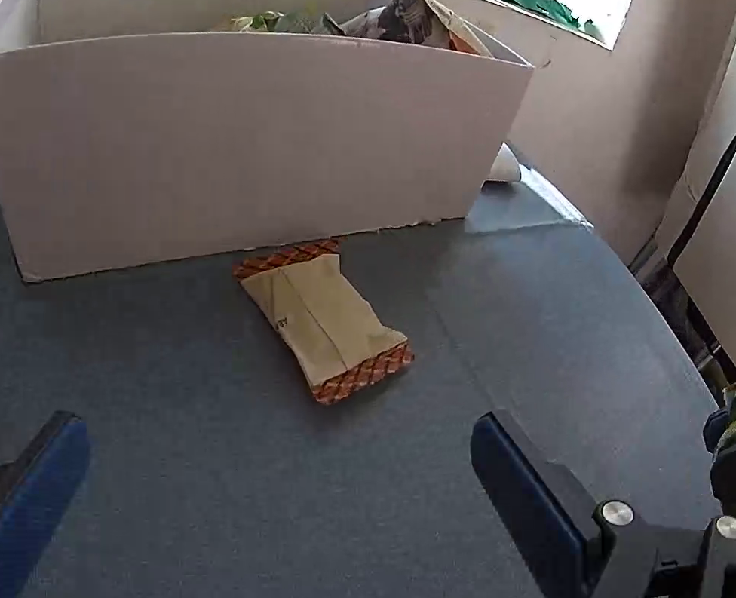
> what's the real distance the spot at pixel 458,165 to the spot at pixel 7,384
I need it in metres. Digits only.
0.268
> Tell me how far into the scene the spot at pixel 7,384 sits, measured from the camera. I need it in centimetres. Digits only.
14.9
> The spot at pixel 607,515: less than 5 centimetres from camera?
No.
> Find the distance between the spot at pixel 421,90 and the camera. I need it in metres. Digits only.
0.211
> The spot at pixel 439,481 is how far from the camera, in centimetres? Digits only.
18.8
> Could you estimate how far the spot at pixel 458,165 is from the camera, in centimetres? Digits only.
27.3
